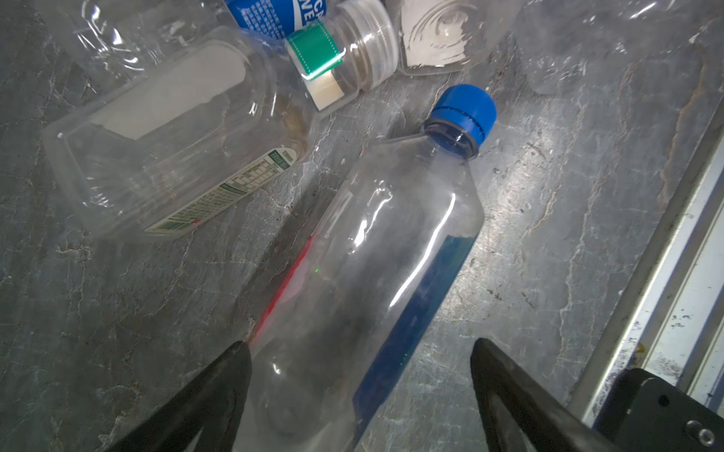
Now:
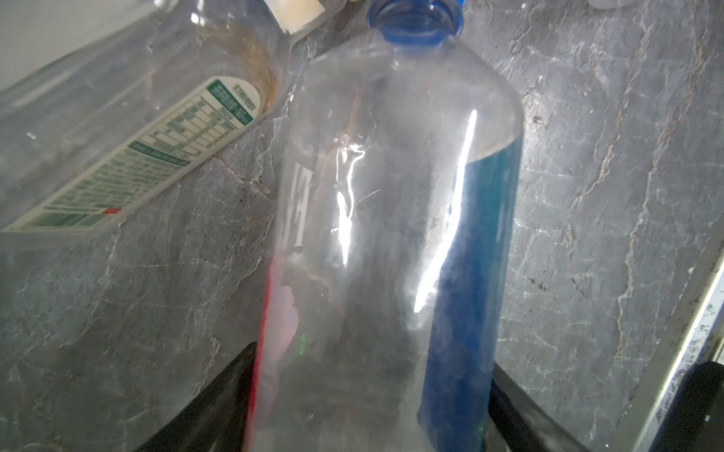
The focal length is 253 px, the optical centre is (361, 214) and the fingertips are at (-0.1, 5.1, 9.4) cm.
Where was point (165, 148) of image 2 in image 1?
[237, 186]
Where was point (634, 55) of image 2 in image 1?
[572, 126]
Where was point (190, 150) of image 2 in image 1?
[249, 186]
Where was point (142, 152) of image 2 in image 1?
[225, 188]
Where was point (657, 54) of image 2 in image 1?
[590, 125]
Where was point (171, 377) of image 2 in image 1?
[218, 345]
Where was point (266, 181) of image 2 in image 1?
[295, 207]
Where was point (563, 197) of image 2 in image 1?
[516, 229]
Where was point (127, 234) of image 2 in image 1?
[197, 239]
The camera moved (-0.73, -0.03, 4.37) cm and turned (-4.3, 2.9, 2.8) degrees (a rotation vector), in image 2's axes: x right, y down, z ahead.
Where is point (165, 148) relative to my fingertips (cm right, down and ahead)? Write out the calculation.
Same point in image 1: (237, 186)
Lens distortion: small
Corrected for the turn = (237, 186) rotated by (4.3, -2.9, -2.8) degrees = (218, 172)
Parallax in x = 218 - 165 = 53 px
Pixels from centre = 218 - 361 = -143 px
Depth = (focal length · move right - pixels from centre · move ahead) / parallax = (253 · (-0.73) - (-143) · 4.37) / 53 = (-184.69 - (-624.91)) / 53 = 440.22 / 53 = 8.3 cm
Right of the camera ≈ -6.4 cm
Down from the camera ≈ -2.0 cm
From the fingertips = (right, down, depth) - fingertips = (-6.4, -2.0, 8.3) - (-0.1, 5.1, 9.4) = (-6.3, -7.1, -1.1) cm
Between the fingers? no
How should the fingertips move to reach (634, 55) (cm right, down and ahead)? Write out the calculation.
Same point in image 1: (572, 126)
Lens distortion: small
Corrected for the turn = (572, 126) rotated by (4.3, -2.9, -2.8) degrees = (552, 98)
Parallax in x = 552 - 634 = -82 px
Pixels from centre = 552 - 361 = 191 px
Depth = (focal length · move right - pixels from centre · move ahead) / parallax = (253 · (-0.73) - 191 · 4.37) / (-82) = (-184.69 - 834.67) / (-82) = -1019.36 / (-82) = 12.4 cm
Right of the camera ≈ 13.5 cm
Down from the camera ≈ -7.3 cm
From the fingertips = (right, down, depth) - fingertips = (13.5, -7.3, 12.4) - (-0.1, 5.1, 9.4) = (13.6, -12.4, 3.0) cm
Between the fingers? no
